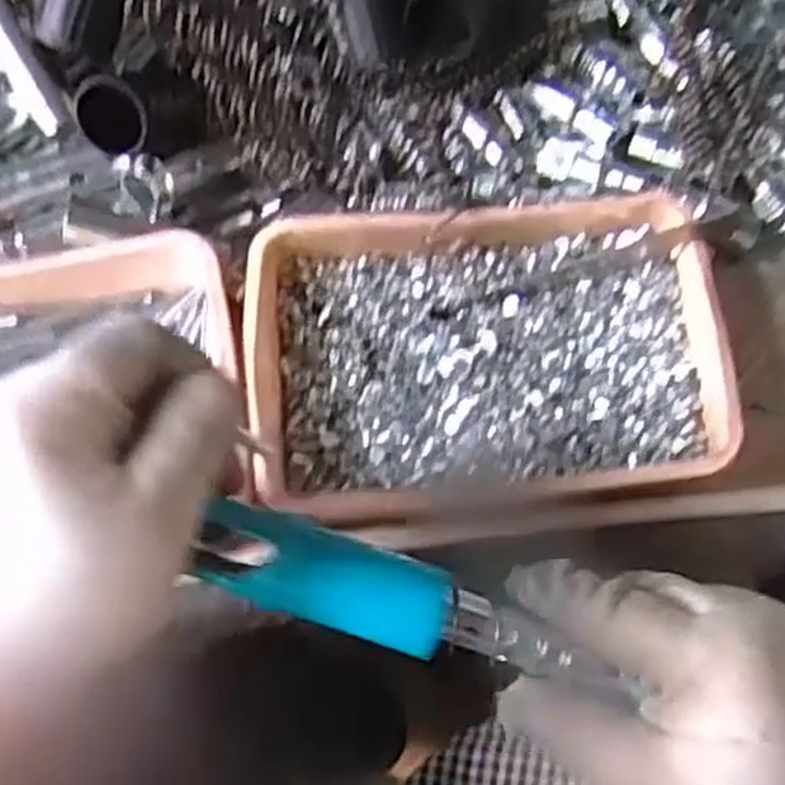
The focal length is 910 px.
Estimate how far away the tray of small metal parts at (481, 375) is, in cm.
40.2
